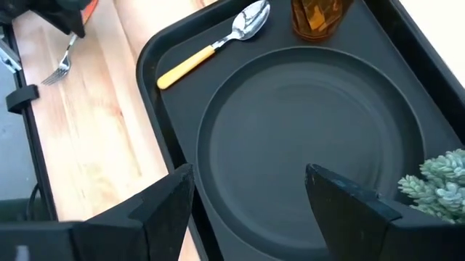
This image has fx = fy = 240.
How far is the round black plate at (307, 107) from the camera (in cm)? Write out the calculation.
Actual span ≈ 25.0 cm
Edge pixels: (222, 219), (380, 72)
Apparent span = √((380 − 222)² + (219 − 72)²) = 216 px
Depth = focal length × actual span / apparent span = 240 × 25.0 / 216 = 27.8 cm
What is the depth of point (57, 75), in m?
0.40
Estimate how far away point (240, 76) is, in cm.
30.4
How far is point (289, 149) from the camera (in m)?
0.30
